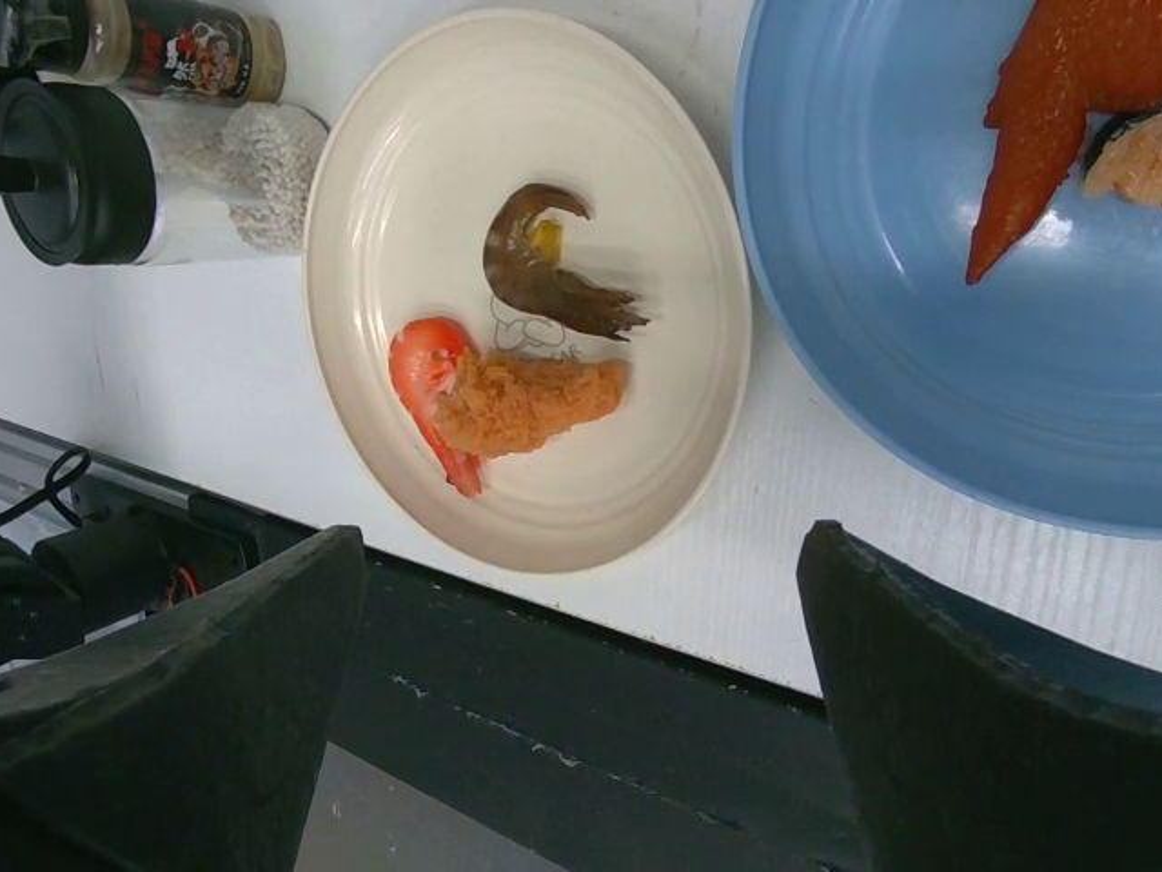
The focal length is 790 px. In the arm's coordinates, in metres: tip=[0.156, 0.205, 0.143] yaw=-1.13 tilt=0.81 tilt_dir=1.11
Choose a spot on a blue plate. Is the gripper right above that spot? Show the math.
Blue plate: pixel (1115, 389)
Spot straight below the gripper: (806, 404)
Gap right in the image: about 0.083 m
Gap up in the image: about 0.015 m
Image right, in the arm's axes = (cos(yaw), sin(yaw)) = (cos(-1.13), sin(-1.13)) = (0.427, -0.904)
Image up, in the arm's axes = (-sin(yaw), cos(yaw)) = (0.904, 0.427)
Move = gap right * image right + gap up * image up = 0.083 * (0.427, -0.904) + 0.015 * (0.904, 0.427) = (0.049, -0.069) m
Target = tip + move = (0.156, 0.205) + (0.049, -0.069) = (0.205, 0.136) m
Distance to move = sqrt(0.049^2 + (-0.069)^2) = 0.085 m
Lined up (within 0.02 m)? 0.085 >= 0.02, so no
